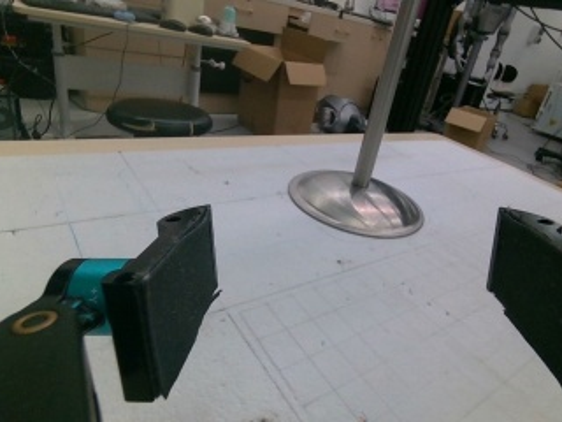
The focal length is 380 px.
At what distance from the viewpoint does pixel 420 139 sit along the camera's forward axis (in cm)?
70.1

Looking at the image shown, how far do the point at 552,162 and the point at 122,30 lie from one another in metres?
3.41

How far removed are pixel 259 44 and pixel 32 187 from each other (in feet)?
8.68

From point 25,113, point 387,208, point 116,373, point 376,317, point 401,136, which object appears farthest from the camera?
point 25,113

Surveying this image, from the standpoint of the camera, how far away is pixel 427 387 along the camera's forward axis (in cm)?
21.1

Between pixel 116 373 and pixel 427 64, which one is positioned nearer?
pixel 116 373

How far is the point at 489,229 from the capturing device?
0.41 meters

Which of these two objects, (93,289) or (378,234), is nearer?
(93,289)

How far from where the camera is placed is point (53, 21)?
1311 millimetres

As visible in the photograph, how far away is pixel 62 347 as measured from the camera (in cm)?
5.7

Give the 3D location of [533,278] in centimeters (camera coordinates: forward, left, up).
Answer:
(8.0, -5.6, -1.5)

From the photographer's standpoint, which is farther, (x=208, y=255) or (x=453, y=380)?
(x=453, y=380)

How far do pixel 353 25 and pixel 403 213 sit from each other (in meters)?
2.81

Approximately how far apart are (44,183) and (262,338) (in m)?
0.25

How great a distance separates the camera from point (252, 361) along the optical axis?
21.3cm

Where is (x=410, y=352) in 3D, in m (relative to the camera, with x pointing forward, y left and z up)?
(0.233, -0.081, -0.089)

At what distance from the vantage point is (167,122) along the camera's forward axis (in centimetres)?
117.9

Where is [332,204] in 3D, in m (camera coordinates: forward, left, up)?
(0.384, -0.053, 0.006)

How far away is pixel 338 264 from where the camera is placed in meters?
0.30

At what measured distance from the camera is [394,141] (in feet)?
2.16

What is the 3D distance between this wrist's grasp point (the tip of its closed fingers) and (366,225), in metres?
0.26

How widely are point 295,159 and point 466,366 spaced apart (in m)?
0.33

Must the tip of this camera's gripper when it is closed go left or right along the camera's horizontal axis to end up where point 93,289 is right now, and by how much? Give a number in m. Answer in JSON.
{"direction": "left", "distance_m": 0.057}

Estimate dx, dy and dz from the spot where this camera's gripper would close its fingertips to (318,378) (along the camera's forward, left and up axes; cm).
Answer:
(9.6, -0.1, -8.5)

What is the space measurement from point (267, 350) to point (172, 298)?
0.516ft

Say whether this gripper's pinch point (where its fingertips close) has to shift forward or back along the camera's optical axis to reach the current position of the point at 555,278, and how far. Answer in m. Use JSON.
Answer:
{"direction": "back", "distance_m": 0.040}

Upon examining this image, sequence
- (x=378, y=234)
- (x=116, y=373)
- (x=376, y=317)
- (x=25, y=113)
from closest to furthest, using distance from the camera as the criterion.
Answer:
(x=116, y=373) → (x=376, y=317) → (x=378, y=234) → (x=25, y=113)
